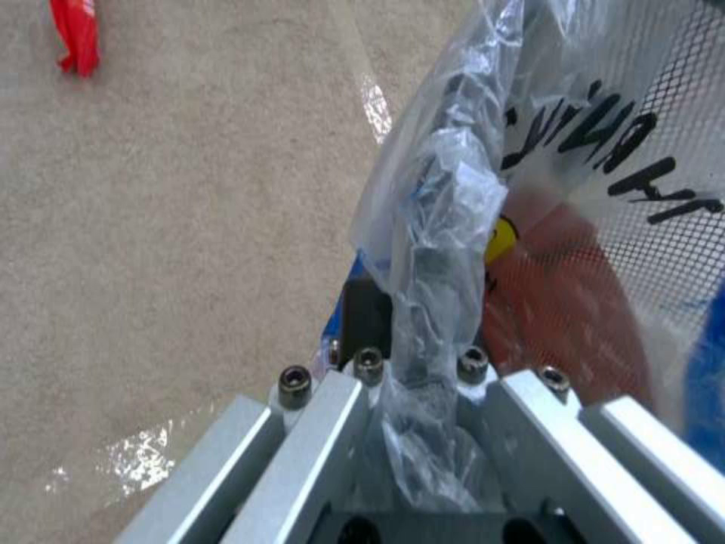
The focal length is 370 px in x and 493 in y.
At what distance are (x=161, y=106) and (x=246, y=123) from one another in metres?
0.114

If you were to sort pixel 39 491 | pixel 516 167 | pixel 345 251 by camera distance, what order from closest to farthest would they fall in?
pixel 516 167, pixel 39 491, pixel 345 251

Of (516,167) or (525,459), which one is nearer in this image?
(525,459)

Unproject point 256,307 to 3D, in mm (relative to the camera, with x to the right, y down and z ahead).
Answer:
(-134, 33, 462)

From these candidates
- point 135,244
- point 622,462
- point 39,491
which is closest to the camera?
point 622,462

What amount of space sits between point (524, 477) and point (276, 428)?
0.181 ft

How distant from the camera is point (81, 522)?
34.8 centimetres

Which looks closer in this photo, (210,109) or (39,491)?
(39,491)

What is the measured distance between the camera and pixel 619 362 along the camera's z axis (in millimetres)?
200

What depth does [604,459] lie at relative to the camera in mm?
66

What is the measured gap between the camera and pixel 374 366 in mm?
97

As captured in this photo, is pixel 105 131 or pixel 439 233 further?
pixel 105 131

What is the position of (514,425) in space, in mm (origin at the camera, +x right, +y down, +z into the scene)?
(33, 25, 80)

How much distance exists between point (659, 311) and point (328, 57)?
22.49 inches

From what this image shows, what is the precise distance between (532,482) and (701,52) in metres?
0.145

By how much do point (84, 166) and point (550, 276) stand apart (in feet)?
1.706

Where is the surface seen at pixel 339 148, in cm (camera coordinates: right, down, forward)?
(-3.8, -14.5, 57.8)

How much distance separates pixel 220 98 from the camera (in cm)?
54.0

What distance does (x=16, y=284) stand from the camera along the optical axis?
15.41 inches

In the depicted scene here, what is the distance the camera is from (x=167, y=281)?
0.439 meters

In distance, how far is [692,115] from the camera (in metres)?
0.149

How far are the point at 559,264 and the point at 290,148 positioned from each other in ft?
1.395

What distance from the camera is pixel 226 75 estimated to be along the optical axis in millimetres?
557
